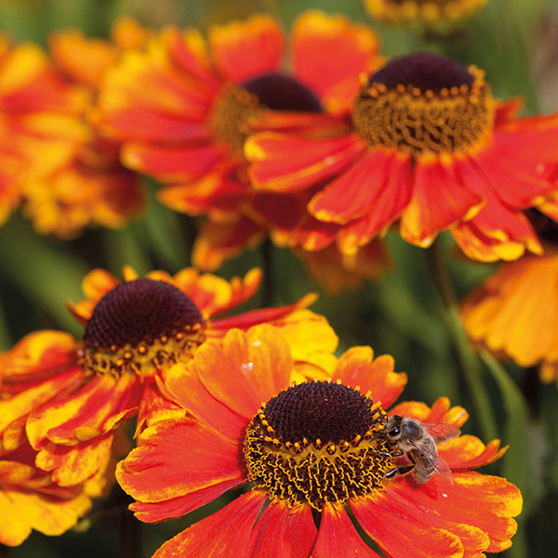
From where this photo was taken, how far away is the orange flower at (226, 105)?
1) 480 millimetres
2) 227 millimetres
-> 2
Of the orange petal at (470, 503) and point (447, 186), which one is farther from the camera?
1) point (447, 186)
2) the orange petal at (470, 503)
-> 1
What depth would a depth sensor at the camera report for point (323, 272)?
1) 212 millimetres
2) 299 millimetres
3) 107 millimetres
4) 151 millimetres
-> 1
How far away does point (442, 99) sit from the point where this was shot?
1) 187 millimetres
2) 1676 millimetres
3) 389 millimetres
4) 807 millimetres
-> 1
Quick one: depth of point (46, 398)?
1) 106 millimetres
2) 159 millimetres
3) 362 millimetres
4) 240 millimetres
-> 2
